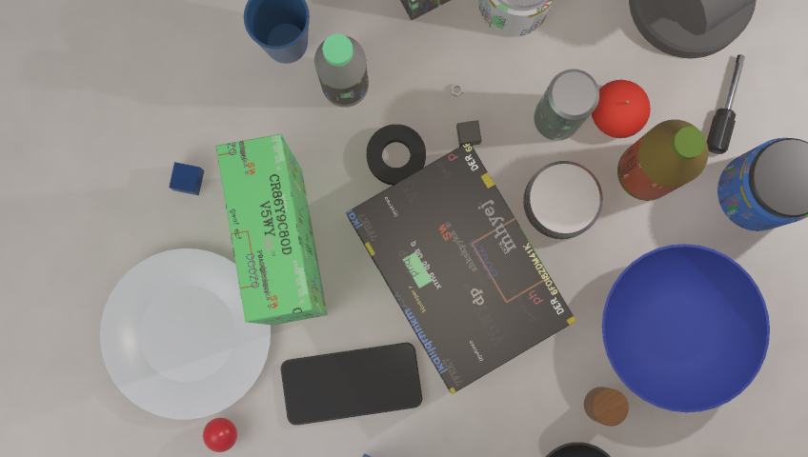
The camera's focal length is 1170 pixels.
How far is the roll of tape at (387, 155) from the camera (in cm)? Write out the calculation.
True span ≈ 6.6 cm
Edge pixels: (369, 166), (420, 137)
Span in pixels = √((420 − 369)² + (166 − 137)²) = 59 px
Distance from the camera = focal length × true span ÷ span in pixels = 1170 × 6.6 ÷ 59 = 130.9 cm
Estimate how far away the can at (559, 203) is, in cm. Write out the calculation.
True span ≈ 8.7 cm
Edge pixels: (535, 228), (591, 172)
Span in pixels = √((591 − 535)² + (228 − 172)²) = 79 px
Distance from the camera = focal length × true span ÷ span in pixels = 1170 × 8.7 ÷ 79 = 128.8 cm
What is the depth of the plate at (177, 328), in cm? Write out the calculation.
True span ≈ 18.7 cm
Edge pixels: (139, 263), (224, 409)
Span in pixels = √((224 − 139)² + (409 − 263)²) = 169 px
Distance from the camera = focal length × true span ÷ span in pixels = 1170 × 18.7 ÷ 169 = 129.5 cm
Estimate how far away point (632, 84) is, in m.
1.277
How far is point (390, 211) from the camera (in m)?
1.244
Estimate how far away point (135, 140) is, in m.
1.319
